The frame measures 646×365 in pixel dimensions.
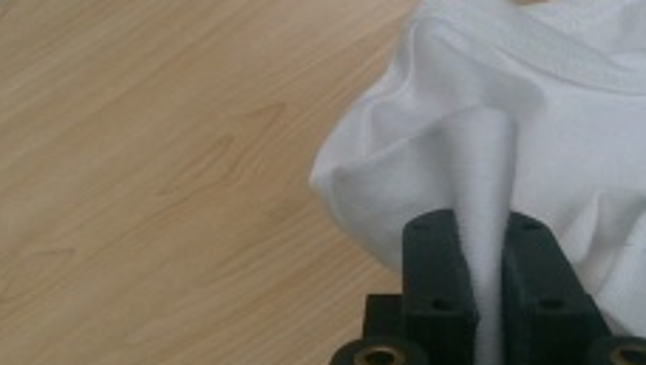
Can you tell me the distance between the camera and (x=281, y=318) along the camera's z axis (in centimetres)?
20.6

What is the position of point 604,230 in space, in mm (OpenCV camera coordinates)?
(44, 7, 90)

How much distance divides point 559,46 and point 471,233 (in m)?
0.05

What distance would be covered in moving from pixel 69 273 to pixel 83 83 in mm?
102

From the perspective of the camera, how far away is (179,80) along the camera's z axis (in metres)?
0.29

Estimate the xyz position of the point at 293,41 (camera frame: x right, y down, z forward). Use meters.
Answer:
(-0.012, -0.063, 0.284)

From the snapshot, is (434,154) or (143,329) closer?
(434,154)

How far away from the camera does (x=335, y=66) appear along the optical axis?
10.55 inches

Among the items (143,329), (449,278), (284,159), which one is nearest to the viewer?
(449,278)

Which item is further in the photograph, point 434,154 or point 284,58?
point 284,58

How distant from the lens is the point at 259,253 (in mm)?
223

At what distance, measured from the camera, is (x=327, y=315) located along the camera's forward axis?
201mm

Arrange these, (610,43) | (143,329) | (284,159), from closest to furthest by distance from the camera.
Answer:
(610,43) → (143,329) → (284,159)

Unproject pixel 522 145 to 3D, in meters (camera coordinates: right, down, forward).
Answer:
(0.034, -0.006, 0.103)

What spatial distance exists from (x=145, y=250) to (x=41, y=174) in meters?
0.07

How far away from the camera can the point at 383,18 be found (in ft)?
0.91

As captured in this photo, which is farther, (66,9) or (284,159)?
(66,9)

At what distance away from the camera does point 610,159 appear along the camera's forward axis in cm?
9.9

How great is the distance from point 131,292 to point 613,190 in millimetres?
181

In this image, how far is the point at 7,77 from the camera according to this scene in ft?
1.06

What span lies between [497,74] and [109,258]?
17.7cm

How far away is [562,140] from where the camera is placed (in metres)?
0.10

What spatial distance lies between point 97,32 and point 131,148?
8.5cm
